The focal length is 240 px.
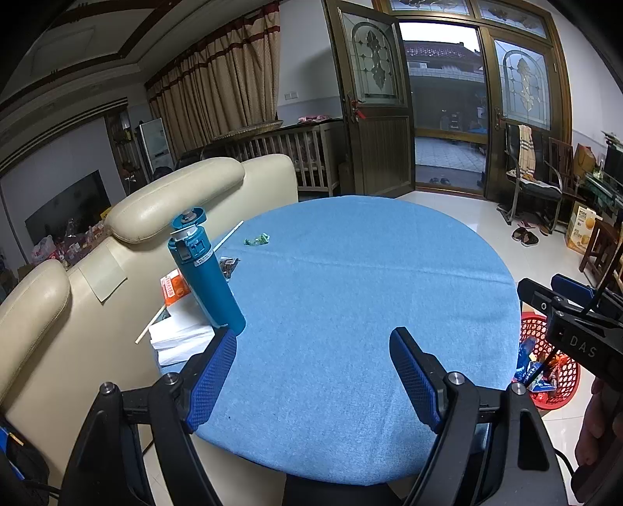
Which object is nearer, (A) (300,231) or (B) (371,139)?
(A) (300,231)

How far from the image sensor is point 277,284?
20.21 inches

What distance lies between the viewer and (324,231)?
2.218 feet

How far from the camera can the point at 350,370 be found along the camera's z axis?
1.069ft

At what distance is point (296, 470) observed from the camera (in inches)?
8.33

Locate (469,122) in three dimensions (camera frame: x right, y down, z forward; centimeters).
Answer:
(176.1, -160.5, 185.8)

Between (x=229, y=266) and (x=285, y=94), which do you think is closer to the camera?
(x=229, y=266)

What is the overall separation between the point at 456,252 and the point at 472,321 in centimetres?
22.1

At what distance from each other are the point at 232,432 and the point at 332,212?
0.680m

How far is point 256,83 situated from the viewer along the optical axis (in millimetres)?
2319

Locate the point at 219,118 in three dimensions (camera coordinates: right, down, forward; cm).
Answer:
(-132.5, -215.2, 278.3)

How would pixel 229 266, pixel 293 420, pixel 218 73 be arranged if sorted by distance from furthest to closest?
pixel 218 73, pixel 229 266, pixel 293 420

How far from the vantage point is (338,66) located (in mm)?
1358

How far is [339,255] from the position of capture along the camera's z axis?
568mm

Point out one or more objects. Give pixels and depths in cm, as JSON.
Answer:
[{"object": "teal bottle", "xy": [206, 271], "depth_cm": 32.7}, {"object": "crumpled green wrapper", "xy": [258, 239], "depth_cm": 67.6}]

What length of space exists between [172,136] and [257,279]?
4.241 metres

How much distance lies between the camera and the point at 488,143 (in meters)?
1.789

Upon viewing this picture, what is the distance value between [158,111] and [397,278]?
477.9 centimetres
